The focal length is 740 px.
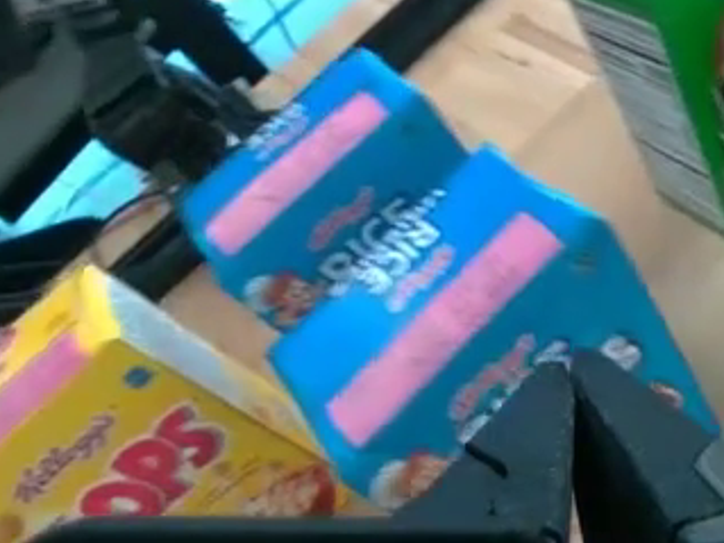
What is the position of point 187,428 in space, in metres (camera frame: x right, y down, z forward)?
(-0.051, 0.047, 0.234)

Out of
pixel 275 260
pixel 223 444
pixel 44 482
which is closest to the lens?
pixel 275 260

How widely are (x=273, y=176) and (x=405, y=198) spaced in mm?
36

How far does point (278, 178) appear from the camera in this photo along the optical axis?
195 mm

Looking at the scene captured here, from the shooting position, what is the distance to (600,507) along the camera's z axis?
81mm

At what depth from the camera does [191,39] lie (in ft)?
3.307

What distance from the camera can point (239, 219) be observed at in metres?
0.196

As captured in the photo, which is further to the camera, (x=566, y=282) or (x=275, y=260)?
(x=275, y=260)

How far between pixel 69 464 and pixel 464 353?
0.447 feet

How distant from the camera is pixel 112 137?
0.628 m

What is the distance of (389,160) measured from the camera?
19.7 cm

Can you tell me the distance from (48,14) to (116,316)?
269mm

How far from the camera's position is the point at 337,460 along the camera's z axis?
0.139 meters

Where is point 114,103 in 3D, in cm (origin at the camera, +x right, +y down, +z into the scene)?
(-19.4, -13.5, 62.8)

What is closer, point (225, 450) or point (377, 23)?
point (225, 450)

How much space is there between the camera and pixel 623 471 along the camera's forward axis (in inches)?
2.76

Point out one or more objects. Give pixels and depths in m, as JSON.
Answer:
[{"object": "blue boxes", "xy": [416, 276], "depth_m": 0.149}]

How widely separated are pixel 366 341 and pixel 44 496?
0.417ft
